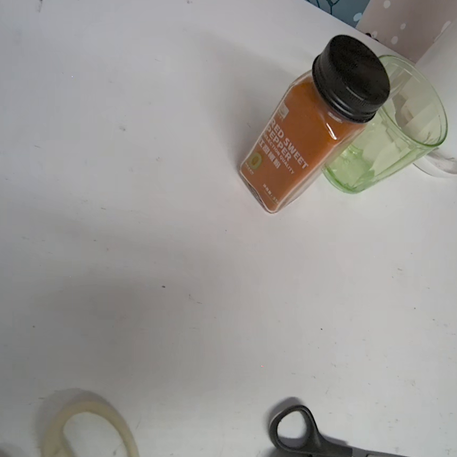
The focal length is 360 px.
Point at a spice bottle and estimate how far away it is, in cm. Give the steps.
Location: (329, 104)
Opposite edges: (282, 98), (341, 149)
Size in pixels = √((341 − 282)² + (149 − 98)²) = 78 px
Actual size ≈ 4.4 cm
Distance from the camera = focal length × actual size ÷ size in pixels = 360 × 4.4 ÷ 78 = 20.3 cm
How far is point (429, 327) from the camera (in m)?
0.309
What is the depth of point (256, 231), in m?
0.262
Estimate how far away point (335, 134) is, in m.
0.202
